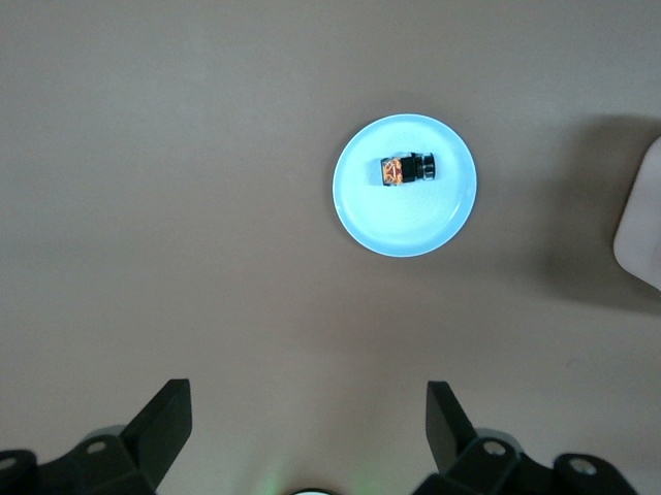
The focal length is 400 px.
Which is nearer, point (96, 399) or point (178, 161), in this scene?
point (178, 161)

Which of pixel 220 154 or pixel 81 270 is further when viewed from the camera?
pixel 81 270

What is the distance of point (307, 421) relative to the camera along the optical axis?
0.65 meters

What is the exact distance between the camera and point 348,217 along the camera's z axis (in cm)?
54.4

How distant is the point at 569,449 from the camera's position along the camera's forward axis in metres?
0.64

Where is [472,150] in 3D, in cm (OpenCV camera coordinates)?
(18.2, -13.4, 52.4)

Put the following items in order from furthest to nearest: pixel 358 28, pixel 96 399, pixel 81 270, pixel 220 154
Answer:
pixel 96 399 → pixel 81 270 → pixel 220 154 → pixel 358 28

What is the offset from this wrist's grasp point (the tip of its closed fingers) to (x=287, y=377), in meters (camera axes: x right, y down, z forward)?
(-0.062, 0.135, 0.461)

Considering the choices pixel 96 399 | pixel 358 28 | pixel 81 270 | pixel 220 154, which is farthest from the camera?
pixel 96 399

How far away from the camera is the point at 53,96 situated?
0.52 meters

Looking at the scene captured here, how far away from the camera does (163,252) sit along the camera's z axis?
57.7cm

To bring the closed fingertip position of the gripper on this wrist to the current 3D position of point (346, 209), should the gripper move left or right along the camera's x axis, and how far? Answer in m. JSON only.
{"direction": "right", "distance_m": 0.027}

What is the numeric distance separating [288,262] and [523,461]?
1.600 feet

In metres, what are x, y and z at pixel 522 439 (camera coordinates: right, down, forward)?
(0.304, 0.304, 0.642)

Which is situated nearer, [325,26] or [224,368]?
[325,26]

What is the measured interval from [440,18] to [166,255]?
0.48 m

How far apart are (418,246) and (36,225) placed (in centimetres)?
54.7

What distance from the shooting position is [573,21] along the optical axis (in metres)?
0.48

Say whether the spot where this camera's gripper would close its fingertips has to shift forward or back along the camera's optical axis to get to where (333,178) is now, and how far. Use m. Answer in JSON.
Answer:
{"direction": "forward", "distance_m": 0.377}

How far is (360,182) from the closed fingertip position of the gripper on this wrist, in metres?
0.40

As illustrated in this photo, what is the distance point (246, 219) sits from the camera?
560 mm

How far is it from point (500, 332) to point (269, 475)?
452 mm

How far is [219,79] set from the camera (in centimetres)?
51.2

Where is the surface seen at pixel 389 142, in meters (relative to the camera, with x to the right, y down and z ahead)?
(0.073, -0.142, 0.518)

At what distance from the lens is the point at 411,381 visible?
61.9 centimetres

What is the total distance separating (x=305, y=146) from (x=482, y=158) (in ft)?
0.77

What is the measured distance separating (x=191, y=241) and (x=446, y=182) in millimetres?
363
